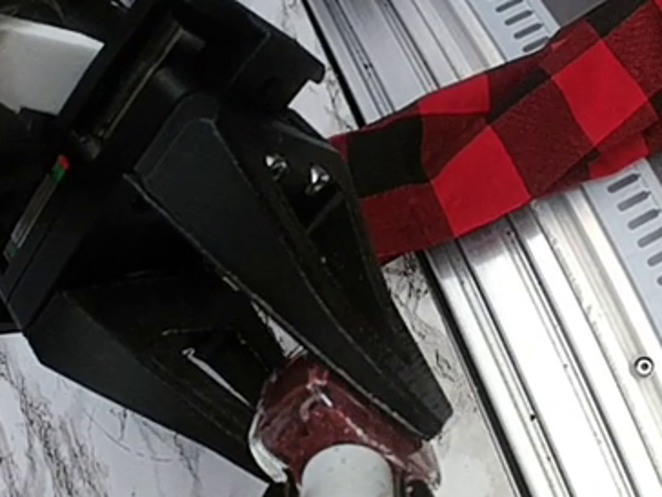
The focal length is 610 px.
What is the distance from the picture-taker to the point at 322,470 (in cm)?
9.7

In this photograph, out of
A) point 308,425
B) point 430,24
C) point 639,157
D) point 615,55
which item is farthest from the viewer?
point 430,24

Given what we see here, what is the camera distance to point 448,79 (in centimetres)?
33.6

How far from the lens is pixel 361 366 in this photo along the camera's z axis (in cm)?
11.5

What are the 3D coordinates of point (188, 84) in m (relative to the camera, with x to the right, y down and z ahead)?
(-0.029, -0.033, 0.119)

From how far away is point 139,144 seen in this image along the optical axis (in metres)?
0.12

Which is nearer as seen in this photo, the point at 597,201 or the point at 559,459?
the point at 559,459

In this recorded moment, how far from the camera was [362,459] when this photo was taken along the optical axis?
0.10 metres

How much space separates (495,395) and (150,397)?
209 millimetres

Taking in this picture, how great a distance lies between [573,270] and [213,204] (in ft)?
0.75

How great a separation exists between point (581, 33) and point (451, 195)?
0.340ft

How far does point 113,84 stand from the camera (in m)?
0.12

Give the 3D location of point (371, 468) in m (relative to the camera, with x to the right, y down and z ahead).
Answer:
(0.007, 0.036, 0.097)

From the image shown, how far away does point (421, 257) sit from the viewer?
12.80 inches

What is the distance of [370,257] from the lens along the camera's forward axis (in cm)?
14.9

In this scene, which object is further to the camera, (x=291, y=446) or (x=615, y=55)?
(x=615, y=55)

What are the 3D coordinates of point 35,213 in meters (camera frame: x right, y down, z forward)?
(-0.065, -0.007, 0.125)

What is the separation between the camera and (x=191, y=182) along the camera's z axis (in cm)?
11.2

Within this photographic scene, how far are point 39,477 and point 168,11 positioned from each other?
1.168ft

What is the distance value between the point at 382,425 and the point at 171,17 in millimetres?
90

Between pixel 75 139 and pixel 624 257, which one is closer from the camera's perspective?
pixel 75 139

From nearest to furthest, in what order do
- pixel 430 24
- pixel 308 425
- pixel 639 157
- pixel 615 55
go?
pixel 308 425 → pixel 615 55 → pixel 639 157 → pixel 430 24

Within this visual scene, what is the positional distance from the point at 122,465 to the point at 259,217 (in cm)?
29.1
